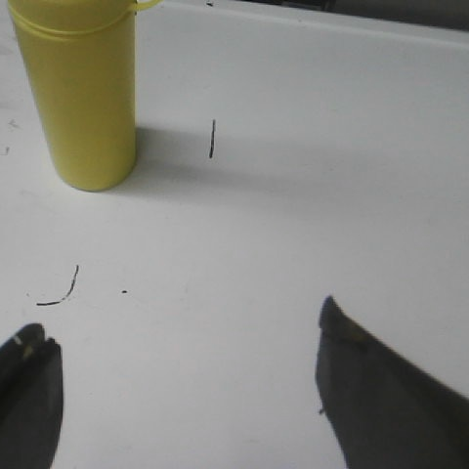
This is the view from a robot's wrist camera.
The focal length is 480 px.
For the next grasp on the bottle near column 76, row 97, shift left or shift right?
To line up with the bottle near column 76, row 97, the gripper must shift left.
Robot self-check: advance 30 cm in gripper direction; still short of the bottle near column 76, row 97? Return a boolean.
false
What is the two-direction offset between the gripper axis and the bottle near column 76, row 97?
To center the bottle near column 76, row 97 on the tool axis, the gripper moves 5.9 cm to the left and 4.3 cm up.
